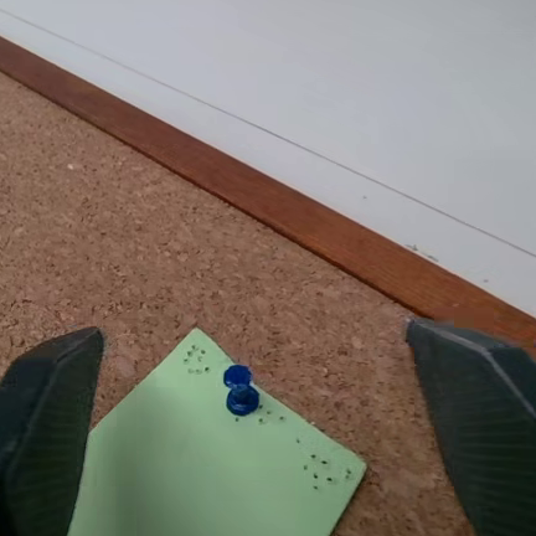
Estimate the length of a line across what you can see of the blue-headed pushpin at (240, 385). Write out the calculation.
True size ≈ 1.1 cm
Edges: (238, 365), (244, 415)
Size in the image = √((244 − 238)² + (415 − 365)²) = 50 px
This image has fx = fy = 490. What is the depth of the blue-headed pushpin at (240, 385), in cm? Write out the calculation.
Distance = focal length × true size / size in the image = 490 × 1.1 / 50 = 10.8 cm
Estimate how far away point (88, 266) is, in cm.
13.9
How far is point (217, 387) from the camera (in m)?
0.114
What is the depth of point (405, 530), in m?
0.095
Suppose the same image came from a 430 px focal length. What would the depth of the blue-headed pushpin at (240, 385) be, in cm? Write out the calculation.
Distance = focal length × true size / size in the image = 430 × 1.1 / 50 = 9.5 cm
